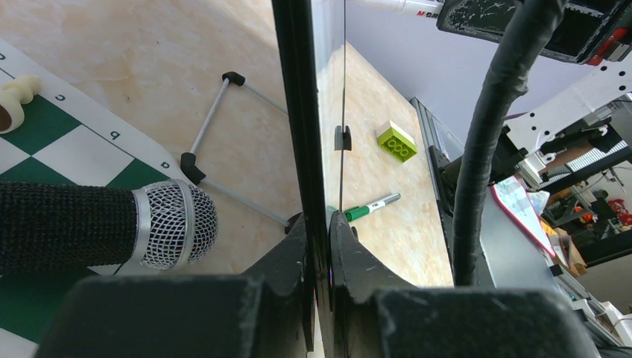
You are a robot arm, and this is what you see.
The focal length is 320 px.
Q1. If the wrist turned the camera away from the pawn, would it be turning left or right?
(A) left
(B) right
A1. B

Q2. Which edge of the image, right or left, is the pawn closer to than the gripper is?
(A) left
(B) right
A2. A

Q3. Relative to the microphone, is a leftward gripper move in the camera view a move away from or toward it?
(A) toward
(B) away from
A3. A

